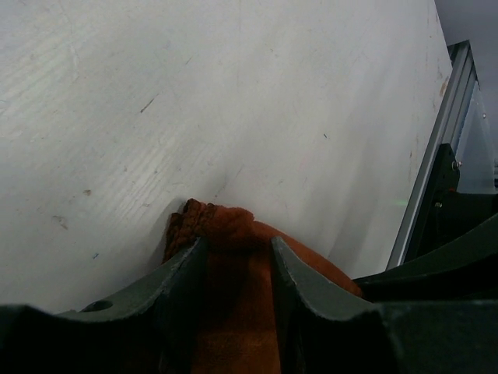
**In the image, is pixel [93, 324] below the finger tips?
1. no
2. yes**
2

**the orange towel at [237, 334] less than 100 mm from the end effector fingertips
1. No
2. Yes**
2

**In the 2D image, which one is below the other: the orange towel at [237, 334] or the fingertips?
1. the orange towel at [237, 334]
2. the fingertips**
1

